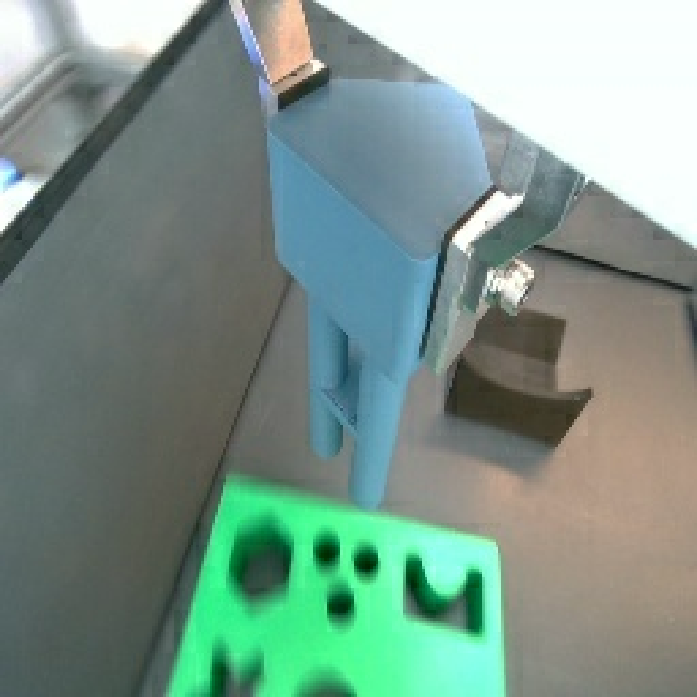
Prompt: Let me know the depth of the board at [450, 654]. Answer in inches.
Response: 12.1 inches

Prompt: Hey, which is nearer the camera, the point at [167, 211] or the point at [330, 246]?
Response: the point at [330, 246]

Prompt: I'd like to know the distance between the board at [450, 654] and the point at [646, 494]. Answer in inches.
Response: 10.2 inches

